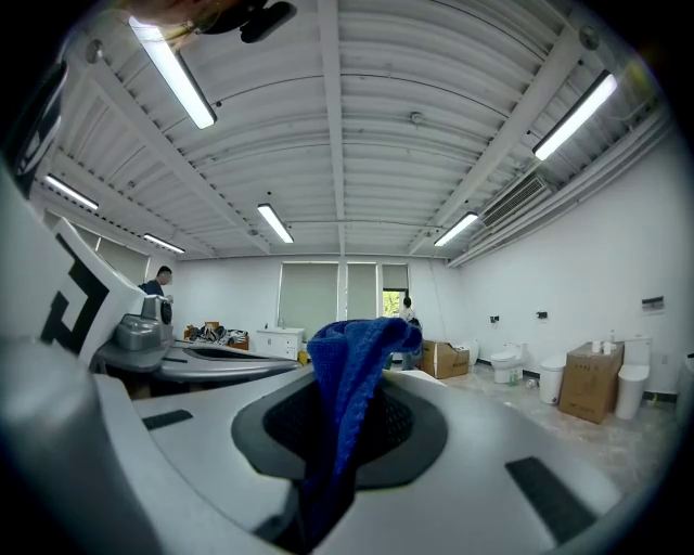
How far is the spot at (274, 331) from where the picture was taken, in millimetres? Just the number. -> 3456
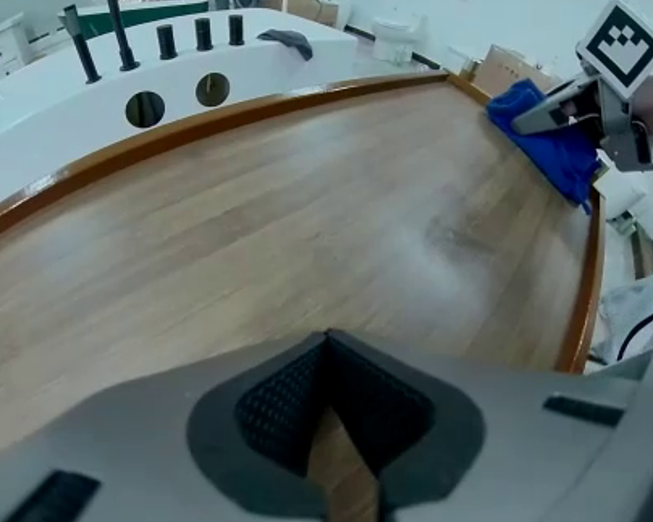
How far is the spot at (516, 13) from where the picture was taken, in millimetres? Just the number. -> 1275
